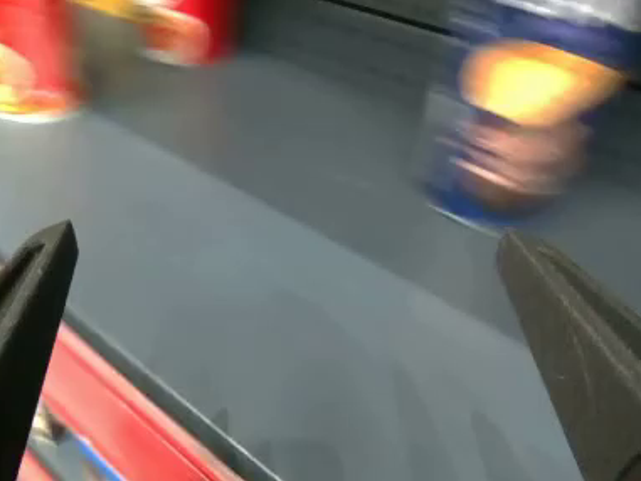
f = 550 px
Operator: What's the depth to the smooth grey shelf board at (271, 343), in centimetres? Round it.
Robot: Maybe 26 cm.
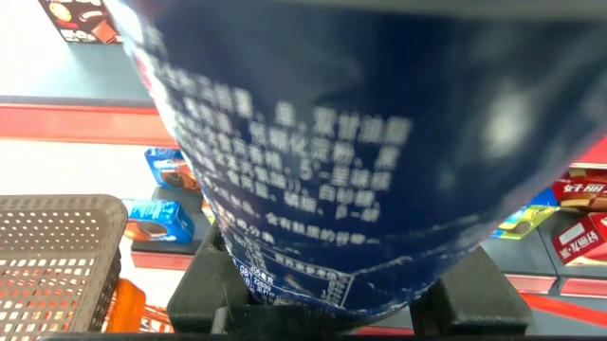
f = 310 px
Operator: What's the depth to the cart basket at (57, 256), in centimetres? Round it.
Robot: Maybe 32 cm.
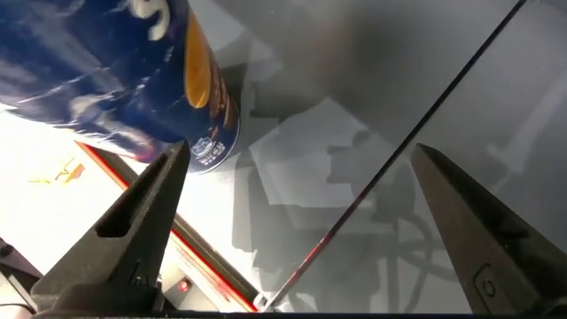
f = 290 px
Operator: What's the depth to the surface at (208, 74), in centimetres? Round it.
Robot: Maybe 12 cm.
